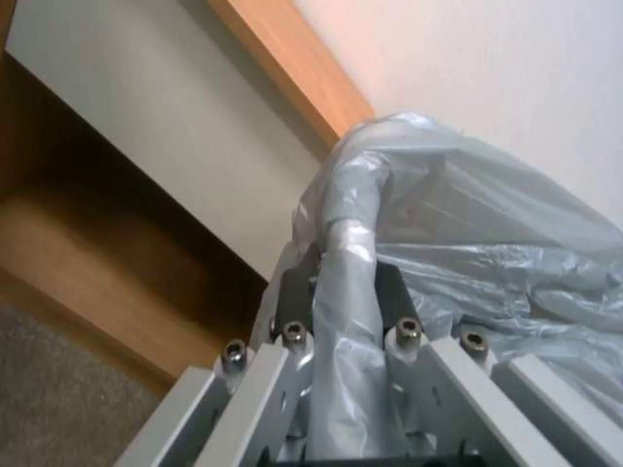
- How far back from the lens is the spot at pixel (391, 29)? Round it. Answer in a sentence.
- In camera coordinates, the spot at pixel (391, 29) has a depth of 58 centimeters.
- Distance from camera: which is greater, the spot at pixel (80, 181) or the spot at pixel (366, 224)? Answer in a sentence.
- Of the spot at pixel (80, 181) and the spot at pixel (366, 224), the one sitting further away is the spot at pixel (80, 181).
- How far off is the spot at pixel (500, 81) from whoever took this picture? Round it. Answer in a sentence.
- The depth of the spot at pixel (500, 81) is 61 centimeters.
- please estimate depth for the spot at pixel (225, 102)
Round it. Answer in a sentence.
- The distance between the camera and the spot at pixel (225, 102) comes out to 30 centimeters.
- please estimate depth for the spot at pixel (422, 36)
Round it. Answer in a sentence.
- The spot at pixel (422, 36) is at a depth of 58 centimeters.
